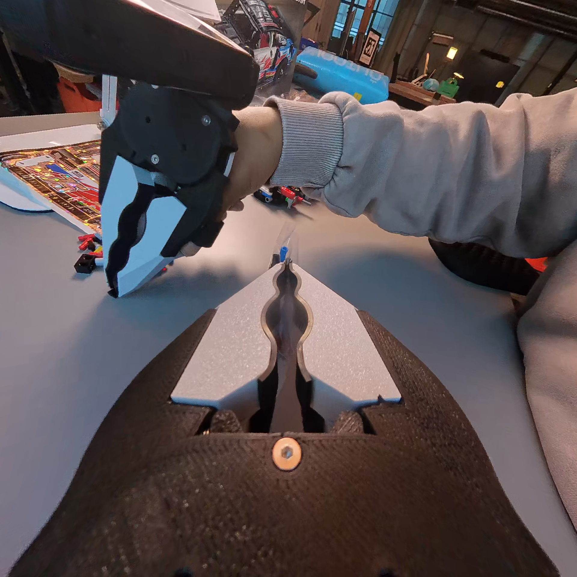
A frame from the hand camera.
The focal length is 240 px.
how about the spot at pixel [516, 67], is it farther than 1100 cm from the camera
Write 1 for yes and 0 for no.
0
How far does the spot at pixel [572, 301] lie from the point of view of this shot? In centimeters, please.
Somewhere near 23.6 cm.
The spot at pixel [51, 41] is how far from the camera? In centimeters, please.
It's roughly 7.3 cm from the lens.
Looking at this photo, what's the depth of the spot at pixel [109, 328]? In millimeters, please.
Around 185 mm.
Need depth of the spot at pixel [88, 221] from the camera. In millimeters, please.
Looks like 250 mm.
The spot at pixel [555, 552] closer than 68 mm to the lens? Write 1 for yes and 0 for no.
0
